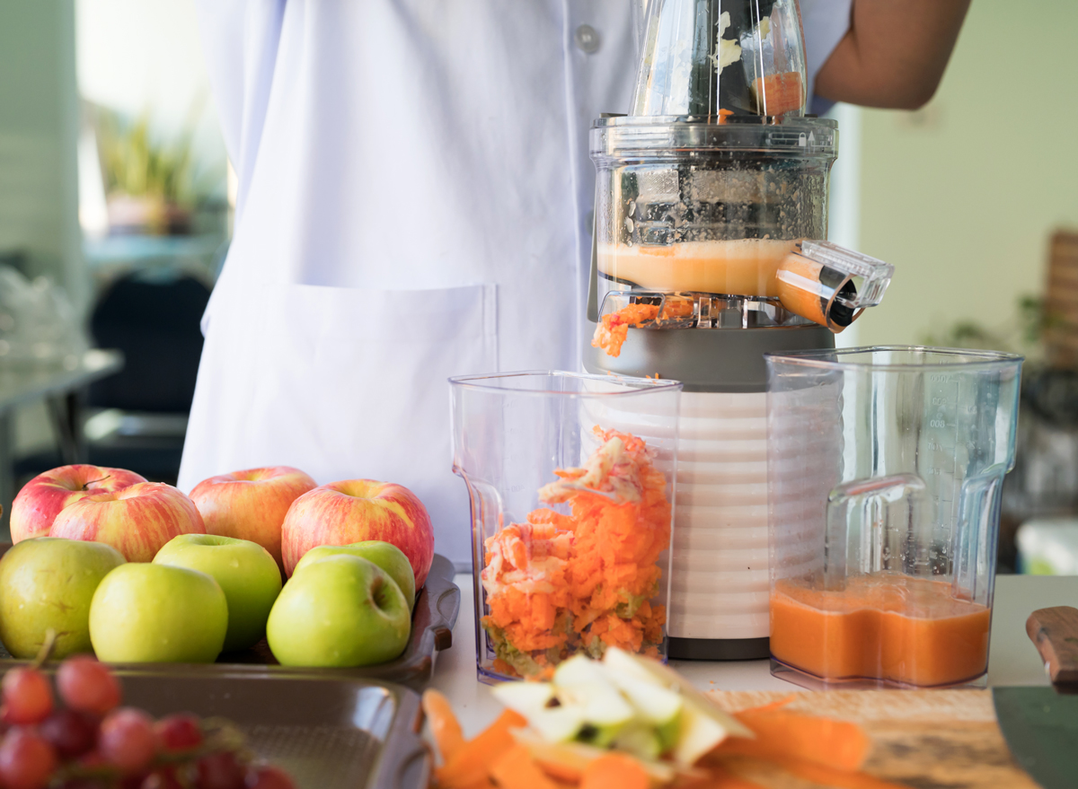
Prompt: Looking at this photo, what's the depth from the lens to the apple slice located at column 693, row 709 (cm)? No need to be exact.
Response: approximately 63 centimetres

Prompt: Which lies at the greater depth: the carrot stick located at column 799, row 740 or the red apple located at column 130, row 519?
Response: the red apple

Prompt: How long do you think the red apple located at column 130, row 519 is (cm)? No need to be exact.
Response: approximately 8 centimetres

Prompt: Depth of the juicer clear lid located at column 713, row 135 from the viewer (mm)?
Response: approximately 784 millimetres

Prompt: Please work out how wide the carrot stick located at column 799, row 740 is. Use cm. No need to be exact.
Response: approximately 2 centimetres

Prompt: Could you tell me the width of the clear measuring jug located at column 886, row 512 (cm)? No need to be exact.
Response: approximately 11 centimetres

